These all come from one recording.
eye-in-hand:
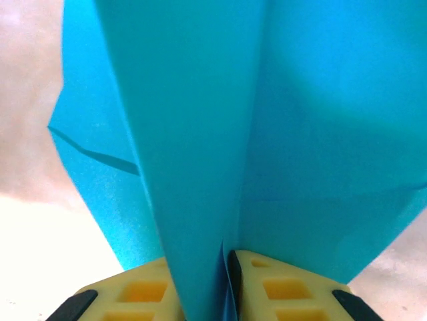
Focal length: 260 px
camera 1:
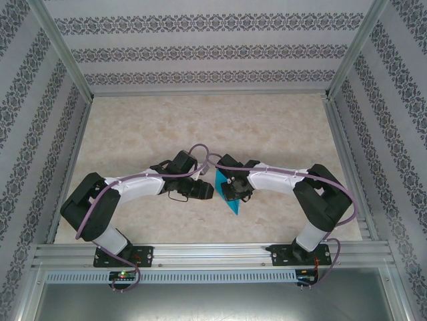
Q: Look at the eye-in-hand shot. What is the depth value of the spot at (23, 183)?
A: 9.4 cm
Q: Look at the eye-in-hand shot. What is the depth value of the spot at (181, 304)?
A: 5.9 cm
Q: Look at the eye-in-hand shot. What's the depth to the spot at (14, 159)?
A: 9.1 cm
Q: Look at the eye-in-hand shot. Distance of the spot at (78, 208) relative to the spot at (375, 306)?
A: 11.2 cm
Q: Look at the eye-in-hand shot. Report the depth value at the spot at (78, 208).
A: 9.4 cm
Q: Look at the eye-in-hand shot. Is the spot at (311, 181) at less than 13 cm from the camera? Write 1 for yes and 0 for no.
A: 1
